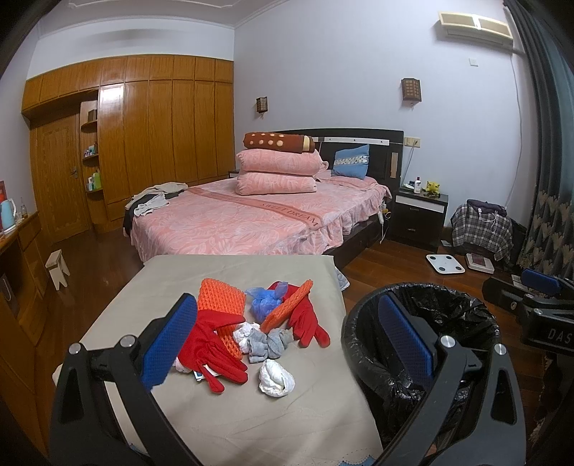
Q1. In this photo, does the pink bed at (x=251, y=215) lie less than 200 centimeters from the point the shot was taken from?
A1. Yes.

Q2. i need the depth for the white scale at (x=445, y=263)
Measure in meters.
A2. 1.452 meters.

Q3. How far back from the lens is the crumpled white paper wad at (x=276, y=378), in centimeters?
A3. 25.1 centimeters.

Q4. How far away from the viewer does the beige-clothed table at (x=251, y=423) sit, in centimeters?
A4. 21.5 centimeters.

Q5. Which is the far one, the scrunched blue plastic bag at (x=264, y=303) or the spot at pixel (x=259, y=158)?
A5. The spot at pixel (x=259, y=158).

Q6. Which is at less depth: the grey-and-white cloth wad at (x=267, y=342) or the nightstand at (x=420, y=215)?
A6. The grey-and-white cloth wad.

